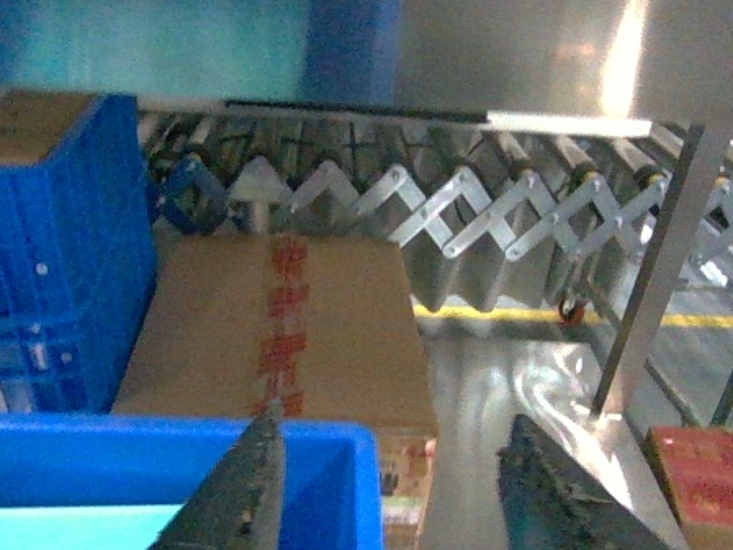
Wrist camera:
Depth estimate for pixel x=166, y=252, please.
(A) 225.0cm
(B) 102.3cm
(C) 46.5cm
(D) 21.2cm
B
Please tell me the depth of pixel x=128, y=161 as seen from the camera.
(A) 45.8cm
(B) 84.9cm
B
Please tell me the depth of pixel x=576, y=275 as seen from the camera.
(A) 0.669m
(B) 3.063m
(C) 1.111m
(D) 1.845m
D
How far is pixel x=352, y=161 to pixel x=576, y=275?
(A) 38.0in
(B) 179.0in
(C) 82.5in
A
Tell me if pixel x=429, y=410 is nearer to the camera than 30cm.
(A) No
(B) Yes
A
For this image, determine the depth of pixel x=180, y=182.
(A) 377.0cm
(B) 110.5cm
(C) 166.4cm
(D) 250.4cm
B
